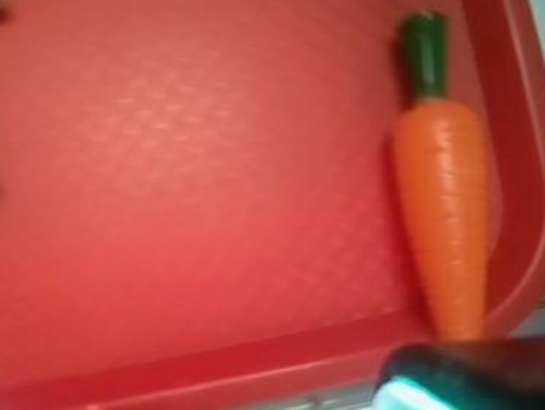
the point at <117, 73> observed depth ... 7.3 in
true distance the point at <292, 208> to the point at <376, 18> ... 3.3 in
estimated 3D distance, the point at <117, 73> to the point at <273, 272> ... 3.9 in
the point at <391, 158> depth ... 7.9 in
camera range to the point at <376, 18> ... 8.1 in
